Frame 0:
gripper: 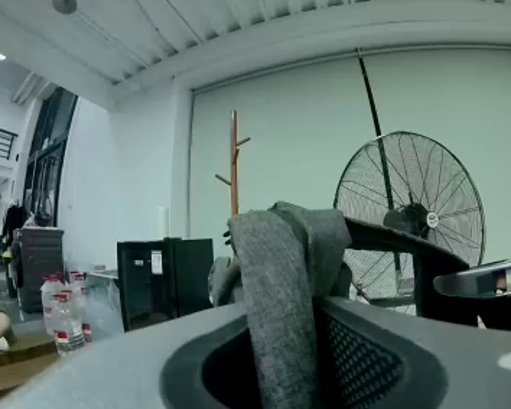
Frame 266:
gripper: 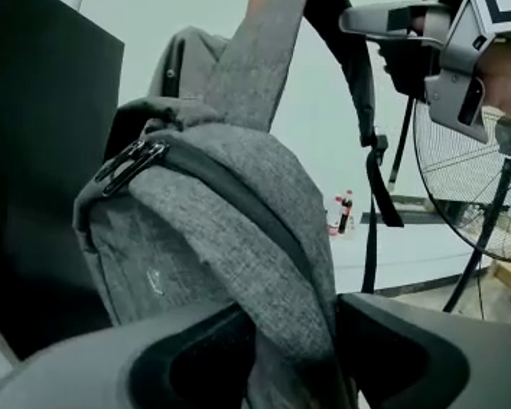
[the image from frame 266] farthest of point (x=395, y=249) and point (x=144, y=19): point (x=395, y=249)
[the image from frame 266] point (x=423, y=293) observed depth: 4 feet
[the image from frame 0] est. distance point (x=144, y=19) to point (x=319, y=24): 5 feet
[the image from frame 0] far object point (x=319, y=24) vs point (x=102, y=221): point (x=102, y=221)
